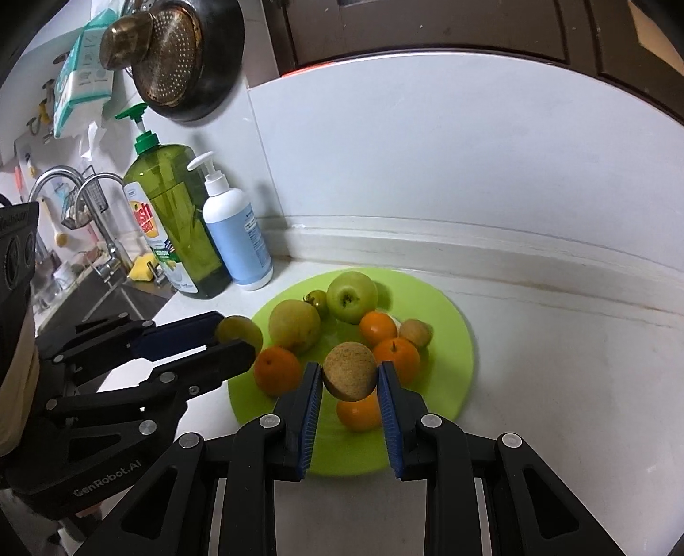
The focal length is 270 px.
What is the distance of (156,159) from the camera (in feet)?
0.829

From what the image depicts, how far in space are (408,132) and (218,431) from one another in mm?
337

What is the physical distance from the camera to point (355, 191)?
30.7cm

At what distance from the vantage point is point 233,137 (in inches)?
12.25

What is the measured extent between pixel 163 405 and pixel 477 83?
1.017ft

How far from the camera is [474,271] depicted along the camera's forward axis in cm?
29.0

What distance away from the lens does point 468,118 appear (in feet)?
0.670

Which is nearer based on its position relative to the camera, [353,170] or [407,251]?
[353,170]

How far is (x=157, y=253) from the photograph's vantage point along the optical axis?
0.320 meters

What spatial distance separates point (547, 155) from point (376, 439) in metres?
0.293

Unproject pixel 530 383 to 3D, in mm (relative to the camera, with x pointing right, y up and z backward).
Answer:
(162, -88, -181)

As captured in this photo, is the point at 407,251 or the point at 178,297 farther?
the point at 178,297

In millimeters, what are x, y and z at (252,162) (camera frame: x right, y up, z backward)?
(-120, 156, -329)

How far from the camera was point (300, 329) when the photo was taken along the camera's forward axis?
0.754 ft

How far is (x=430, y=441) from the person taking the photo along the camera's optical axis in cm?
6.8

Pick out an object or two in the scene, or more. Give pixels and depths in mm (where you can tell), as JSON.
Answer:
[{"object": "green apple", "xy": [351, 296], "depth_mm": 247}, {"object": "rough tan fruit", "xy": [349, 374], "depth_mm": 108}, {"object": "yellow-green pear-like fruit", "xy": [295, 325], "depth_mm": 230}, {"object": "small green fruit", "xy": [315, 298], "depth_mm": 271}, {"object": "colander", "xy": [168, 53]}]

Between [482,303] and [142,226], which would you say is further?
[142,226]

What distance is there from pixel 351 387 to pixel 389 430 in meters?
0.030
